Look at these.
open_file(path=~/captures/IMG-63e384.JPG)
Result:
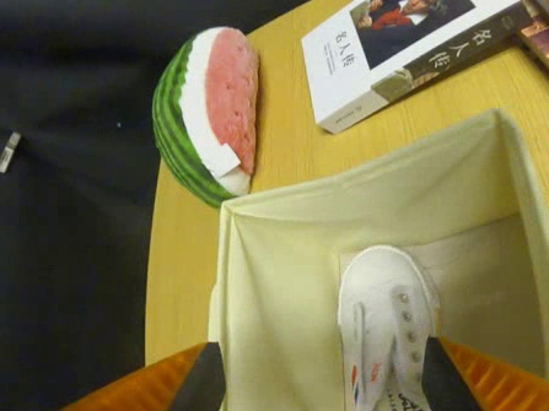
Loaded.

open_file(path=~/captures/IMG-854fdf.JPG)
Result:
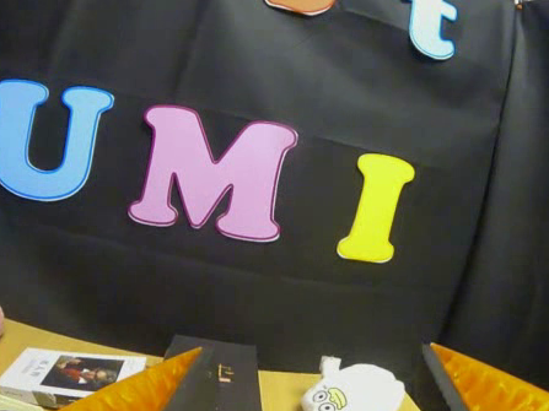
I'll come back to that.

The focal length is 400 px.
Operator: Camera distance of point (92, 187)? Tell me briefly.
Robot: The depth is 896 mm.
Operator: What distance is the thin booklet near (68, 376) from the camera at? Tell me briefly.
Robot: 587 mm.
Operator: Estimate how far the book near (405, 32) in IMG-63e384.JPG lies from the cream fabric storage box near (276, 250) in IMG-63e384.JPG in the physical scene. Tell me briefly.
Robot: Estimated: 287 mm.
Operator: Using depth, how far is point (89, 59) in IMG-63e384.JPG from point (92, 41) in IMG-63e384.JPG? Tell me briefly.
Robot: roughly 57 mm
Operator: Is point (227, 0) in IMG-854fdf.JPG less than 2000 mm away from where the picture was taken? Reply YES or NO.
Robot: YES.
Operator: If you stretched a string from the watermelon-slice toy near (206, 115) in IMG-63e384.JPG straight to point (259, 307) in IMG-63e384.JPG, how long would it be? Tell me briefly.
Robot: Somewhere around 288 mm.
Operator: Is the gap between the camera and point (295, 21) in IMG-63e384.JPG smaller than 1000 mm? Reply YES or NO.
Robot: YES.
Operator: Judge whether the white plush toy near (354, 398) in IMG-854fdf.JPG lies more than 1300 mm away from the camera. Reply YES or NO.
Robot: NO.
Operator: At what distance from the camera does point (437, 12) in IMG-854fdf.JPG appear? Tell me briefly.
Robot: The camera is 981 mm from point (437, 12) in IMG-854fdf.JPG.
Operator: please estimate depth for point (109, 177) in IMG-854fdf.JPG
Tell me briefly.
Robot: It's roughly 902 mm from the lens.
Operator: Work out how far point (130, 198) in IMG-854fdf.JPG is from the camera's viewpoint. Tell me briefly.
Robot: 915 mm from the camera.
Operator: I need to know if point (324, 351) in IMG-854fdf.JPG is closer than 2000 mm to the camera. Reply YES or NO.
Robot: YES.
